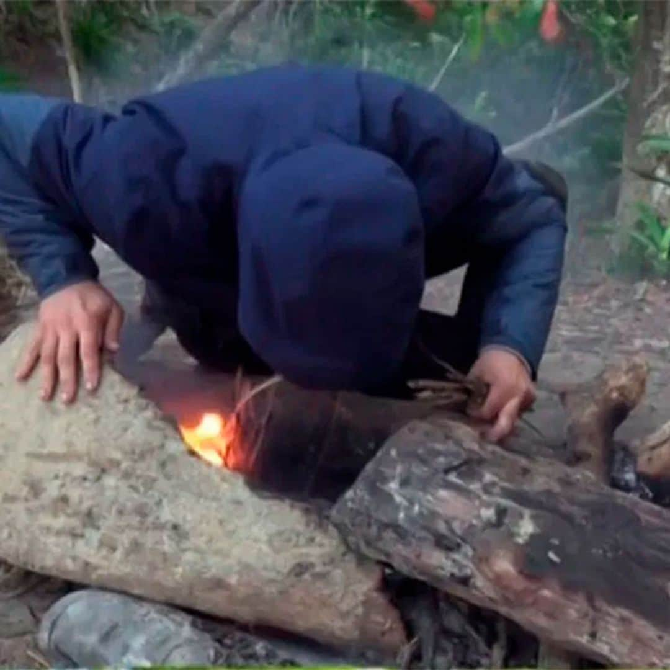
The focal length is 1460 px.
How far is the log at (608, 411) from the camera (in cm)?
184.9
